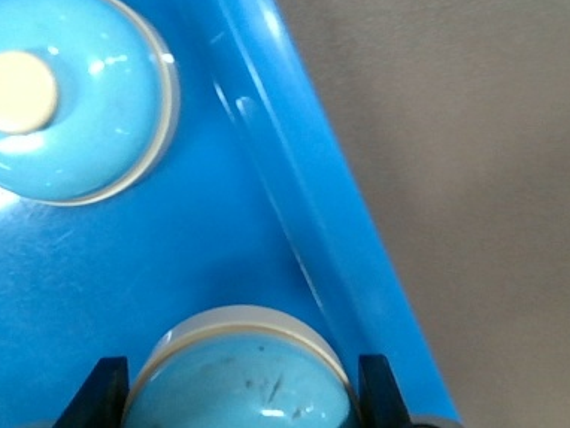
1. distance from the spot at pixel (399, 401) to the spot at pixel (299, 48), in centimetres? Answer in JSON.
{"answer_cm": 10.6}
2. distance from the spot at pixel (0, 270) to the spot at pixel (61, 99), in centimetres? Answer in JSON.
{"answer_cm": 7.7}
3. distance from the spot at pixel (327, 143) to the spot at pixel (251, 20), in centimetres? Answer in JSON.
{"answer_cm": 3.8}
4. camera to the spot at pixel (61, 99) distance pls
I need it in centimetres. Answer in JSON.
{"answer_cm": 13.8}
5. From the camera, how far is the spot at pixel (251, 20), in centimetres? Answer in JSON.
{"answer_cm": 14.5}
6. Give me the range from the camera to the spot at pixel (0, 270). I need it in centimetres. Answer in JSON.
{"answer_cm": 18.7}
